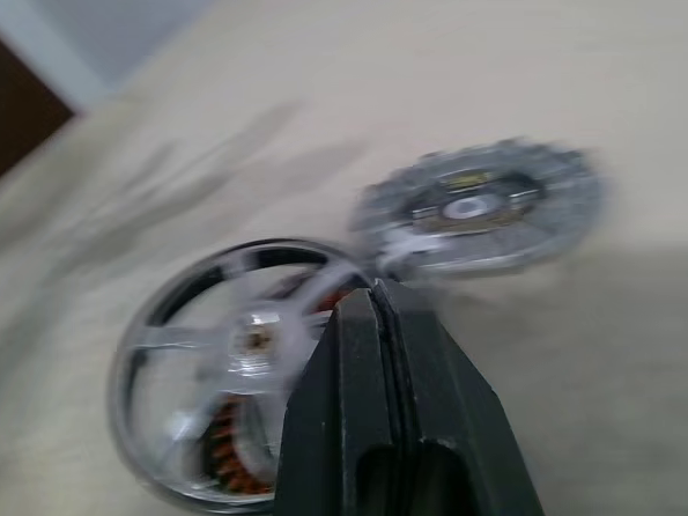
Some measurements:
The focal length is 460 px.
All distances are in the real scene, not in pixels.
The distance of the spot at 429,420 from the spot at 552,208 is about 119 mm.
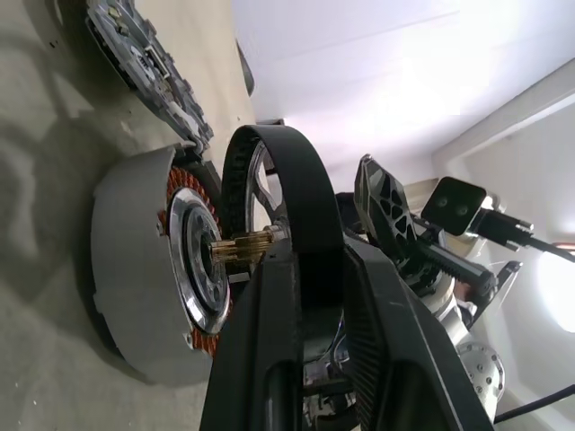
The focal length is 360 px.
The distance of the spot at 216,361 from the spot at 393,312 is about 32 mm.
